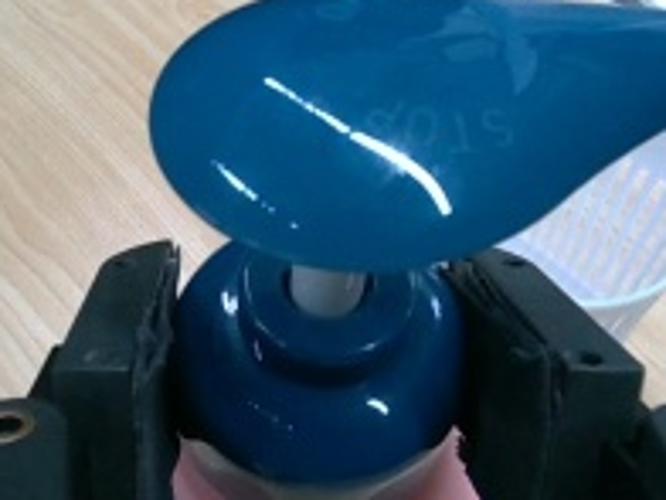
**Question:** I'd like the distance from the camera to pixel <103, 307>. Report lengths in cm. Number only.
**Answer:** 8.2

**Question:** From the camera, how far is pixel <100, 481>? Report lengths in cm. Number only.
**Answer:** 7.1

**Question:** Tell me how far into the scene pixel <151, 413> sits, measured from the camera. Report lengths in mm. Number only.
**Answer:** 76

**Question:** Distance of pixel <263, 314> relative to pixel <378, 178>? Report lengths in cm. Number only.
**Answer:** 2.5

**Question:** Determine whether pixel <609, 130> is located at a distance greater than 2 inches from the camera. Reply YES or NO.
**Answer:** YES

